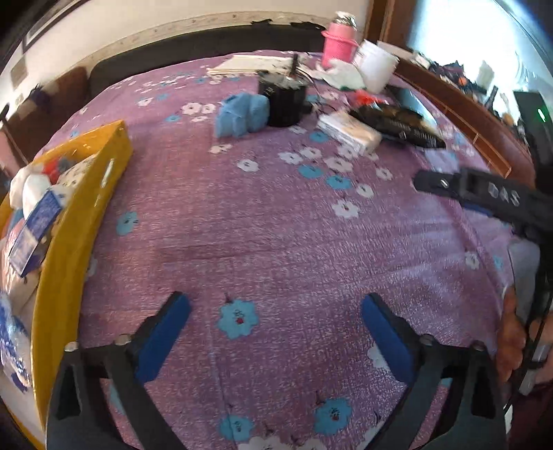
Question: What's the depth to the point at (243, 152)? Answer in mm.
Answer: approximately 190 millimeters

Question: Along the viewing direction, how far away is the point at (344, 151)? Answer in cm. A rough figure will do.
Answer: approximately 20 centimeters

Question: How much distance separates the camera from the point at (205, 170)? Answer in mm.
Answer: approximately 174 millimeters

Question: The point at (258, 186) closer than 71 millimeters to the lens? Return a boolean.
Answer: false

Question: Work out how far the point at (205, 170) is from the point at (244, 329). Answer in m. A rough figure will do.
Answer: approximately 0.13 meters

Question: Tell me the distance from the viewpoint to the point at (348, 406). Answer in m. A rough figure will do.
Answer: approximately 0.08 meters

